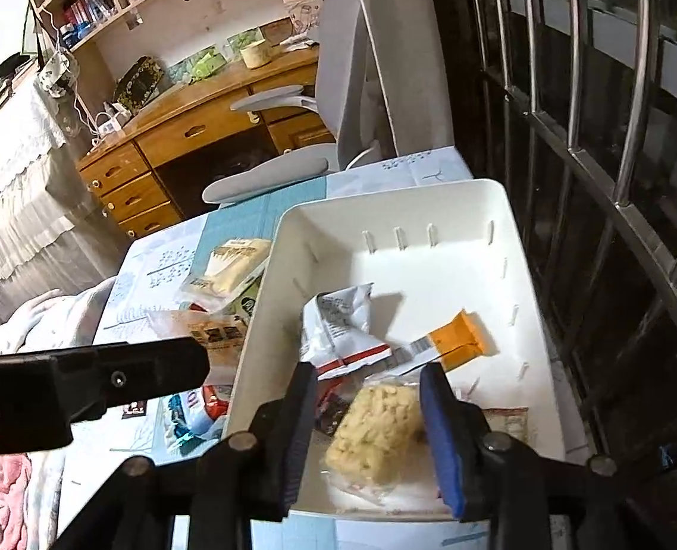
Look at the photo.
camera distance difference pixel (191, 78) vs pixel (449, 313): 39.9 in
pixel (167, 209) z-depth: 54.8 in
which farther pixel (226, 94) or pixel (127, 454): pixel (226, 94)
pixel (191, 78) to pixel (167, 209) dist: 24.0 in
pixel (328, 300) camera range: 14.2 in
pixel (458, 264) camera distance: 15.9 in
